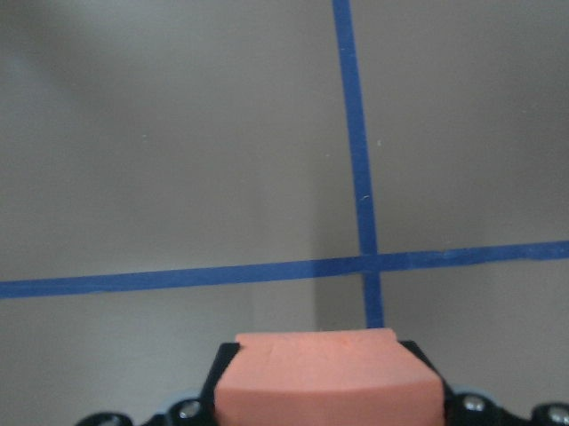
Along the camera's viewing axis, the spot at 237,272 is 23.4 cm out.
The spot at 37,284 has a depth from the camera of 23.9 cm.
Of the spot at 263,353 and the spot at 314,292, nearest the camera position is the spot at 263,353.
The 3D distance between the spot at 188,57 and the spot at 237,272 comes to 12.9 cm.
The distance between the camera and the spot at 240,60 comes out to 24.0 cm.
